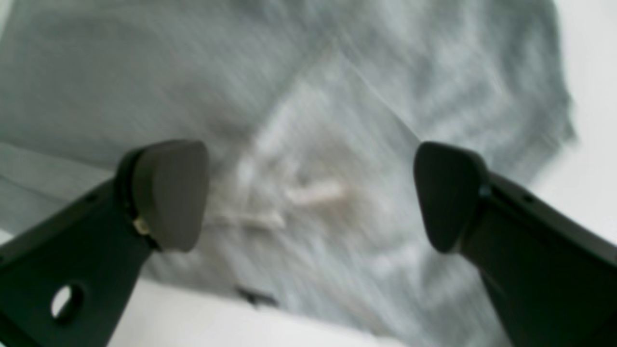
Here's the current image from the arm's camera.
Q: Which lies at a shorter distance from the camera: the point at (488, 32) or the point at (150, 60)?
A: point at (488, 32)
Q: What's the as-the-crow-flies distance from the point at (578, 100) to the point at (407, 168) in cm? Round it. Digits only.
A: 12
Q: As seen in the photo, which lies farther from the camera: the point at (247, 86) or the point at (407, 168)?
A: point at (247, 86)
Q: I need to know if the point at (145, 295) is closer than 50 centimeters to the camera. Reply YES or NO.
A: YES.
